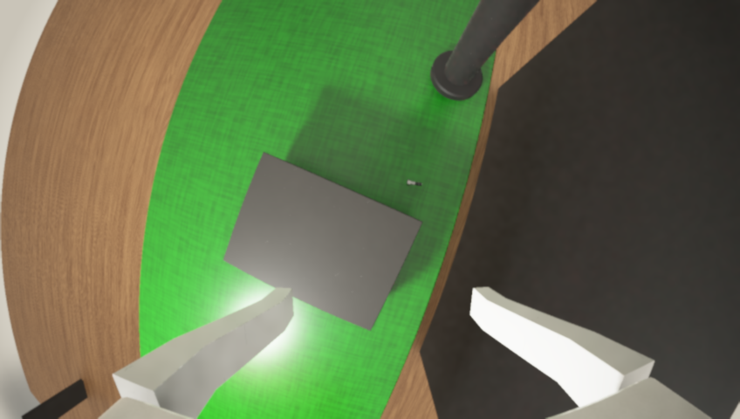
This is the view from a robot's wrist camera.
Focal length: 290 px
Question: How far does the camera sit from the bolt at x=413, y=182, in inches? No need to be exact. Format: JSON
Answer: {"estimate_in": 18}

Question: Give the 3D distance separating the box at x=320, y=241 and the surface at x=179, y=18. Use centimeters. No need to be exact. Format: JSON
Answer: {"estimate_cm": 203}

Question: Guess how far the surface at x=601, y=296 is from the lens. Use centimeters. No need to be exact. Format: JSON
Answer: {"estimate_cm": 40}

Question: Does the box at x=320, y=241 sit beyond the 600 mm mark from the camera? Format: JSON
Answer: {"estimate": false}

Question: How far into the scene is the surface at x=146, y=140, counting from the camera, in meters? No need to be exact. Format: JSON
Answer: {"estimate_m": 1.38}

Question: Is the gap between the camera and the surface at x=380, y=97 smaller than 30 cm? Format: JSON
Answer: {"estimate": false}

